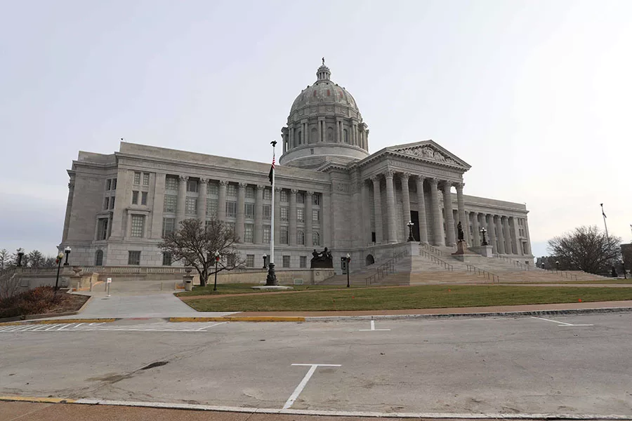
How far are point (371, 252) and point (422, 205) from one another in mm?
11446

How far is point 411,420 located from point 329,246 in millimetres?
59627

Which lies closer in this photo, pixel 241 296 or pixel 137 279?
pixel 241 296

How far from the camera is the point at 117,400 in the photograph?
5156mm

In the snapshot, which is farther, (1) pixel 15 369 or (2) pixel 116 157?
(2) pixel 116 157

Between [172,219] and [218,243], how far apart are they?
18.8 m

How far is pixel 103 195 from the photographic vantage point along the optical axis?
176 feet

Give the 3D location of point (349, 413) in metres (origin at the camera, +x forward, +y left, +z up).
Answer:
(4.48, -0.41, -2.52)

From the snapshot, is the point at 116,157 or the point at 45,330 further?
the point at 116,157

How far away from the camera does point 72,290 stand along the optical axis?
103 ft

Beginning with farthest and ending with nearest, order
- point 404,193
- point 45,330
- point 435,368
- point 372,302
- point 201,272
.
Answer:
point 404,193, point 201,272, point 372,302, point 45,330, point 435,368

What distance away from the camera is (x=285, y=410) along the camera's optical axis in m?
4.61

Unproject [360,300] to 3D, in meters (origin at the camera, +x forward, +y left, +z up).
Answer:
(19.97, -2.47, -4.99)

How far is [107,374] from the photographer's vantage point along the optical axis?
21.9 ft

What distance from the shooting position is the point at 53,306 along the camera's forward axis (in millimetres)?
19078

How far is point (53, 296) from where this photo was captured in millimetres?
20656

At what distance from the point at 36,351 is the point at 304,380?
7.57 metres

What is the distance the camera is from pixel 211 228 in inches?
1678

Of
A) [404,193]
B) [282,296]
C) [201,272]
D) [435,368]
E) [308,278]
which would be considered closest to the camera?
[435,368]

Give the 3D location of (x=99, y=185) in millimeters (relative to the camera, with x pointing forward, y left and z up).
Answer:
(53906, 32350, 3723)

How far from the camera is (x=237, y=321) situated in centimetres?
1427

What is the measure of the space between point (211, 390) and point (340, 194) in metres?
61.1

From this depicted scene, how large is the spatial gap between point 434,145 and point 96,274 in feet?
176
